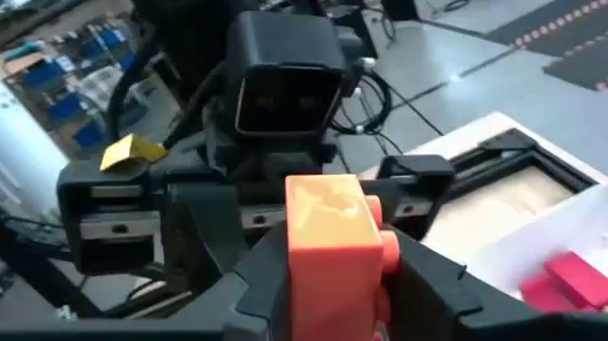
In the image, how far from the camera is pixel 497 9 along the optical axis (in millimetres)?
3700

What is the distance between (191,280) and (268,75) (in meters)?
0.092

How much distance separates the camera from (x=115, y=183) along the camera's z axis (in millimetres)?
156

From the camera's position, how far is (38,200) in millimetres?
3904

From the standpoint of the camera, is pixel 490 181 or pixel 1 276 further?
pixel 1 276

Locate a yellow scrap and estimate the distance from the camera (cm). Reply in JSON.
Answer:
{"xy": [130, 152], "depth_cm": 16.2}

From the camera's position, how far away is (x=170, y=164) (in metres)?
0.170

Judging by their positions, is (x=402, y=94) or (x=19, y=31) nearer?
(x=402, y=94)

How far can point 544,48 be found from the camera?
8.813ft

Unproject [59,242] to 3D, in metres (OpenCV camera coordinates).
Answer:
(-0.359, 0.106, 0.564)

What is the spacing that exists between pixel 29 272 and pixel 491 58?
3.088m

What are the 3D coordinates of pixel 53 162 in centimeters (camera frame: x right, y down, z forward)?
(-255.1, -8.5, 391.6)

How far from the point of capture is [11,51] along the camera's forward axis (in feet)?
14.652

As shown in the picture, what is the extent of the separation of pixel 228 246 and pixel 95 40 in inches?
223.54

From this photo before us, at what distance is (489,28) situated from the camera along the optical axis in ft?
11.202

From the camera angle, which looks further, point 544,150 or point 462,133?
point 462,133

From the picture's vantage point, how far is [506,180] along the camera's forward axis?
1.847 ft

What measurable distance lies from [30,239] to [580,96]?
248.9 cm
